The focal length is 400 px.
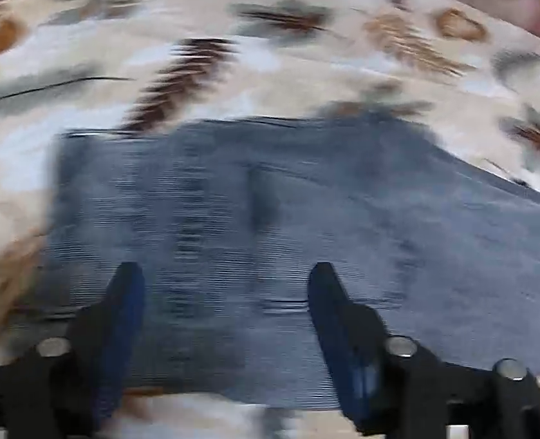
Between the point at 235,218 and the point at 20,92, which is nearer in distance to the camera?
the point at 235,218

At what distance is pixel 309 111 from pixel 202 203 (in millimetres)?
183

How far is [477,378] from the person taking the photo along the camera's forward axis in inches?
2.94

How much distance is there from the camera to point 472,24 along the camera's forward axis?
601 mm

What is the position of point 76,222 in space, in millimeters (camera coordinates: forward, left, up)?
(237, 126, -4)

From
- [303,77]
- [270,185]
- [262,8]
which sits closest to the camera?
[270,185]

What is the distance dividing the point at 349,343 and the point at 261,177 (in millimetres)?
203

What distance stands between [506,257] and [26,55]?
53.0cm

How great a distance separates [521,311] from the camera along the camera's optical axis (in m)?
0.291

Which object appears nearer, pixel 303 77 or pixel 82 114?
pixel 82 114

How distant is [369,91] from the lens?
423 millimetres

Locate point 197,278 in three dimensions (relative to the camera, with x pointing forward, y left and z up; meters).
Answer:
(0.238, 0.043, -0.037)

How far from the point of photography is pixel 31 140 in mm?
294

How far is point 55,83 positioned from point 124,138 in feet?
0.490

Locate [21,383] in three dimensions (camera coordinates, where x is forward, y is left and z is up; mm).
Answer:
(61, 46, -34)

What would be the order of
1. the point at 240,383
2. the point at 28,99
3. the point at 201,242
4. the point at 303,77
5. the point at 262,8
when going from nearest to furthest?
1. the point at 240,383
2. the point at 201,242
3. the point at 28,99
4. the point at 303,77
5. the point at 262,8

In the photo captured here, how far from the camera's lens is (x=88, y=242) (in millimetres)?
232

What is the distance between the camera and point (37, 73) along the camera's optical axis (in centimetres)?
33.7

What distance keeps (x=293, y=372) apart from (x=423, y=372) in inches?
6.54

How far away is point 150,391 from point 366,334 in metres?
0.188

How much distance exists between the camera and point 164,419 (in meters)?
0.222

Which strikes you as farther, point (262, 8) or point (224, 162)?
point (262, 8)

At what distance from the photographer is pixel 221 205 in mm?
260
